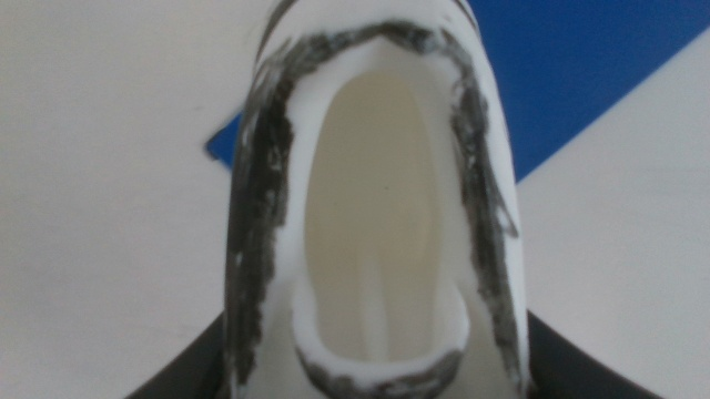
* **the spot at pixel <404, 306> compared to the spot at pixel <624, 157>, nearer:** The spot at pixel <404, 306>
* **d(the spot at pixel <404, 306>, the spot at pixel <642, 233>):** 172 millimeters
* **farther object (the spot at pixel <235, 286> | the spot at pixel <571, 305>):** The spot at pixel <571, 305>
